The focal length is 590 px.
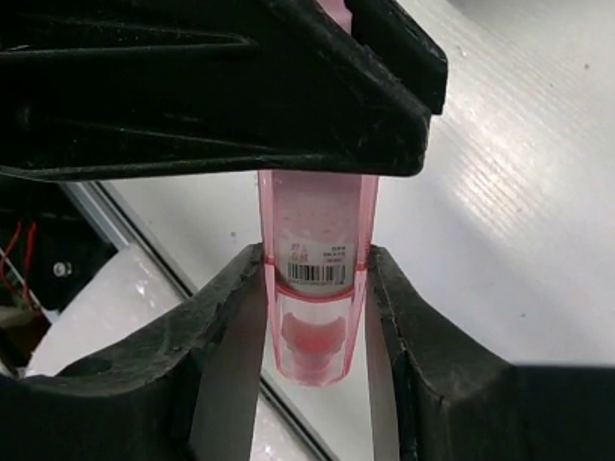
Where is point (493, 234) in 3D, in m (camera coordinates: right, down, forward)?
(0.113, 0.002, 0.354)

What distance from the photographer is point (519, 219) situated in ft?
1.147

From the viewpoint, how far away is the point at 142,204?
43.6 cm

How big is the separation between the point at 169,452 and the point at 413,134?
0.217 feet

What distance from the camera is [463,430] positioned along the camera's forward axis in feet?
0.141

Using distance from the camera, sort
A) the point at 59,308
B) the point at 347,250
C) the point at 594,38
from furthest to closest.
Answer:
the point at 59,308, the point at 594,38, the point at 347,250

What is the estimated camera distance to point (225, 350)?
9.2 cm

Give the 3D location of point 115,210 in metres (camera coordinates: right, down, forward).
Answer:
(-0.141, -0.016, 0.444)

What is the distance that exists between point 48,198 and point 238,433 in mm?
394

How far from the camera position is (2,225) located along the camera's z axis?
443mm

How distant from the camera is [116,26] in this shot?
0.100 m

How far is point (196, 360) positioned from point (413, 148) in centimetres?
5.4

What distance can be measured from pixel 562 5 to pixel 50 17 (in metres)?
0.333

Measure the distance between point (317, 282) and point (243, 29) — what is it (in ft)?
0.209

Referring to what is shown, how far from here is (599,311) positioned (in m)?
0.332

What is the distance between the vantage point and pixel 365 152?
0.354 feet

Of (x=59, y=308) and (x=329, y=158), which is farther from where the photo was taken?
(x=59, y=308)

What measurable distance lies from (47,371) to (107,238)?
10.8cm

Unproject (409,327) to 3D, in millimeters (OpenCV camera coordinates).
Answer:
(16, 15, 93)

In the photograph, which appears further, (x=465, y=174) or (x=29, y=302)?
(x=29, y=302)

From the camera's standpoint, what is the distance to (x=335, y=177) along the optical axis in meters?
0.124

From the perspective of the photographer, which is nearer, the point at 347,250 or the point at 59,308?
the point at 347,250

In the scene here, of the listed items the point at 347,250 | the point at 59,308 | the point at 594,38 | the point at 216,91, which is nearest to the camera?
the point at 216,91
